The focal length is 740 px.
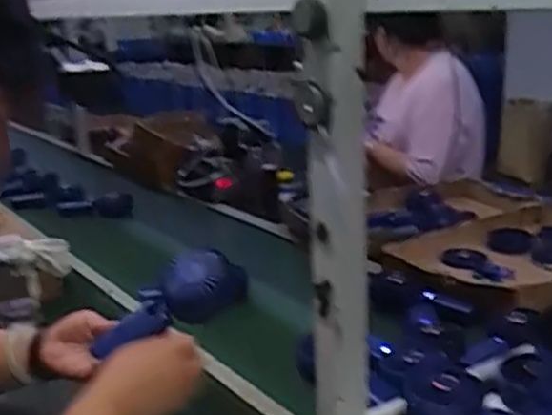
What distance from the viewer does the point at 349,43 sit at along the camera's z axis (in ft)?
2.212

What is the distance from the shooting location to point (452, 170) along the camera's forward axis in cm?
222.7

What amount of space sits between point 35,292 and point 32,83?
0.619 meters

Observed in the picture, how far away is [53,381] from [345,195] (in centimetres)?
47.5

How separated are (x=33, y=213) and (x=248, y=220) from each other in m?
0.716

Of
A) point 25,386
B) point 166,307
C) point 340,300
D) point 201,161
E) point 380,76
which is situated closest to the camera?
point 340,300

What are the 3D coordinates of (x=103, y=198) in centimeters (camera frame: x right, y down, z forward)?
(-49.7, -2.4, 213.7)

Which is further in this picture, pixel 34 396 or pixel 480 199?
pixel 480 199

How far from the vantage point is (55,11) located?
57.29 inches

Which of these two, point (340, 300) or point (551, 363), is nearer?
point (340, 300)

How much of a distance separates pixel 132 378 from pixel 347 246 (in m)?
0.241

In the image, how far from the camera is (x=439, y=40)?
7.954 ft

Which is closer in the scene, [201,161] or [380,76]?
[201,161]

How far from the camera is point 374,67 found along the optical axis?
260.1 centimetres

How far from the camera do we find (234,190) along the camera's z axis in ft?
6.897

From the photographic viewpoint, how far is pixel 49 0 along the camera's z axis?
4.694 ft

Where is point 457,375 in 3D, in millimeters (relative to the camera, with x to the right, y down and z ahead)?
(207, 192, 838)

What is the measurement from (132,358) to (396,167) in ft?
6.088

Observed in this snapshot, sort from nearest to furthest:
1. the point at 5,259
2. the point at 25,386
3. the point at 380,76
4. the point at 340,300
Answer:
the point at 340,300 < the point at 25,386 < the point at 5,259 < the point at 380,76

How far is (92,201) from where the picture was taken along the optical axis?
2111mm

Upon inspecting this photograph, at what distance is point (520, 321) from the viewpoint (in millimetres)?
1066

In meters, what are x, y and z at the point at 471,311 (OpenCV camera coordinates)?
(0.323, 0.172, 1.212)

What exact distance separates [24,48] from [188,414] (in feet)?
1.468
